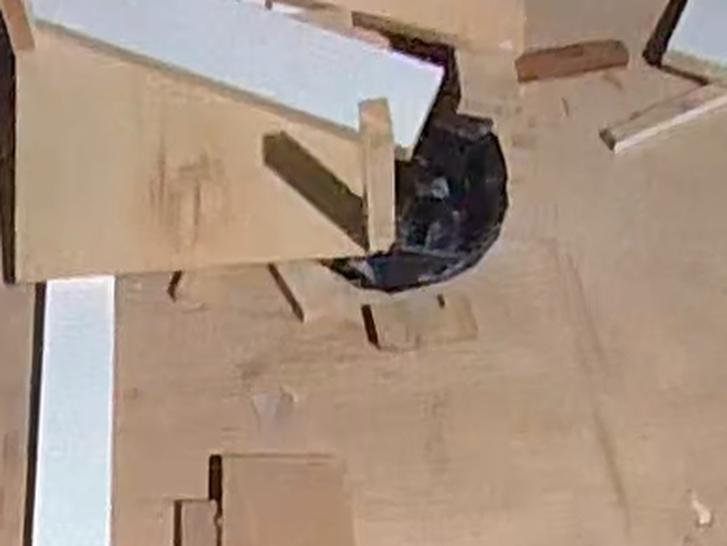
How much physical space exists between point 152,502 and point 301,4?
0.403 meters

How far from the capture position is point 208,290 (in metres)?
0.795

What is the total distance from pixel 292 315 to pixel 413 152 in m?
0.153

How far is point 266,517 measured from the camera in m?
0.686

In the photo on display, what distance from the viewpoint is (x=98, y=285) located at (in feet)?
2.534

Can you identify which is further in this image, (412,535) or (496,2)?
(496,2)

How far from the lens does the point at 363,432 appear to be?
742 millimetres

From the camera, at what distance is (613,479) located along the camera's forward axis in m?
0.748

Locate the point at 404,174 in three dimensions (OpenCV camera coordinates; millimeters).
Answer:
(30, -72, 820)

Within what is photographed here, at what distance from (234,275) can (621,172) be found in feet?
1.116

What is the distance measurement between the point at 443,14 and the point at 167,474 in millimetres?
426

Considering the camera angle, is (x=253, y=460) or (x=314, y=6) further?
(x=314, y=6)

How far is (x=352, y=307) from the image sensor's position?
31.29 inches

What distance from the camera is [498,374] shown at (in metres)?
0.788

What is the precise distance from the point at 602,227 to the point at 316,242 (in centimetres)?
24.1

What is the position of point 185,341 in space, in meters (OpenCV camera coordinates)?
(-0.124, 0.048, 0.771)

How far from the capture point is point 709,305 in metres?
0.871

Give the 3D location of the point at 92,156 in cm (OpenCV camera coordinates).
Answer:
(-19.7, -8.5, 79.4)

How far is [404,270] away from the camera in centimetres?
80.6

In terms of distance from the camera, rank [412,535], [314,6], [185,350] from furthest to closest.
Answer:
[314,6]
[185,350]
[412,535]

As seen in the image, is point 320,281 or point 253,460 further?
point 320,281

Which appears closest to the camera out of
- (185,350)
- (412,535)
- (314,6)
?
(412,535)

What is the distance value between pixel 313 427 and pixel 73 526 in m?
0.168
